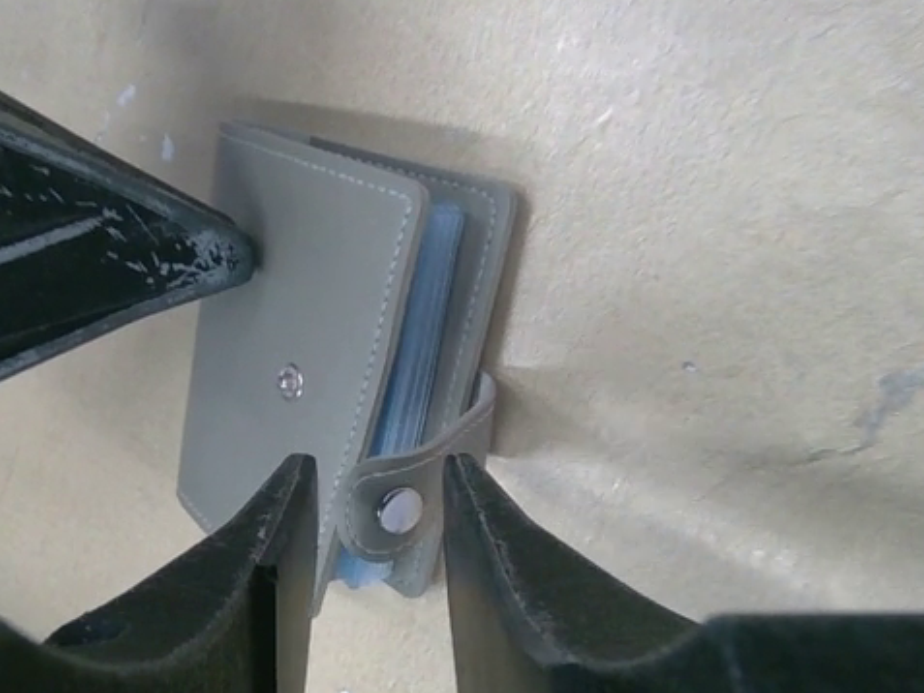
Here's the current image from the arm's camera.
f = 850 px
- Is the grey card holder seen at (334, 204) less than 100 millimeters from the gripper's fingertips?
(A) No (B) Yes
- (B)
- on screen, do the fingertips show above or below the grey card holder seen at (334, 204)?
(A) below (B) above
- (A)
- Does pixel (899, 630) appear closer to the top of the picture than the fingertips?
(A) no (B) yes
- (A)
